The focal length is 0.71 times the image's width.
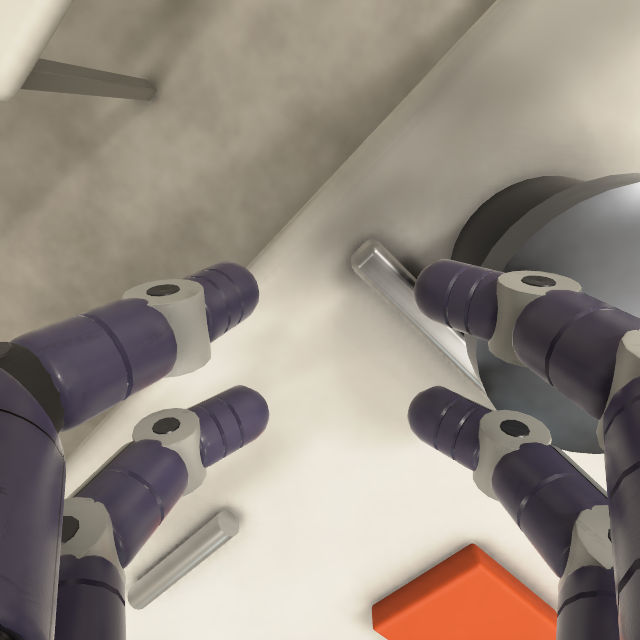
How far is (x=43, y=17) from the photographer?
492 millimetres

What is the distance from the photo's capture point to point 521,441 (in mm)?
170

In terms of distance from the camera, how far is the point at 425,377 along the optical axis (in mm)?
332

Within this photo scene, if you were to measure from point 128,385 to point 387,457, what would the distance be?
267 millimetres

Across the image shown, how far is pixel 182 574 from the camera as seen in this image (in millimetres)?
394

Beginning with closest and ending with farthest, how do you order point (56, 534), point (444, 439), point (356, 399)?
point (56, 534)
point (444, 439)
point (356, 399)

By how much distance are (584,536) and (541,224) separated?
0.116 metres

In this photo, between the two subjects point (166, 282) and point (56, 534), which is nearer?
point (56, 534)

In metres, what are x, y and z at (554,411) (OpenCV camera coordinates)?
(0.107, 0.042, 0.212)

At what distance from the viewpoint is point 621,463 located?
85 millimetres

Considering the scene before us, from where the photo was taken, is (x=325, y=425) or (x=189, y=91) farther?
(x=189, y=91)

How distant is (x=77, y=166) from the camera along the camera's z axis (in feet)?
3.324

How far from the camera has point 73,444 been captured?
1320 mm

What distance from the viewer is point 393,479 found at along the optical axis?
0.370 m

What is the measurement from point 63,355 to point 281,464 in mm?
274

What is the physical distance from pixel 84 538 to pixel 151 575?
0.325 metres

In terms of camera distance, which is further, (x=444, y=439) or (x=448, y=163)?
(x=448, y=163)

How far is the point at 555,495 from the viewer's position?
5.77 inches

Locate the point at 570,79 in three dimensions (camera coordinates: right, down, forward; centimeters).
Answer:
(13.7, -13.2, 25.4)

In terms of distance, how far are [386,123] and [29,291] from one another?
1142 millimetres

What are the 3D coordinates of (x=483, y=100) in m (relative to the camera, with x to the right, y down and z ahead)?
(0.092, -0.123, 0.260)

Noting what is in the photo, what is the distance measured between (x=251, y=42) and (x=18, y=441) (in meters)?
1.000

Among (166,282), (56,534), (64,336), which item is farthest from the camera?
(166,282)
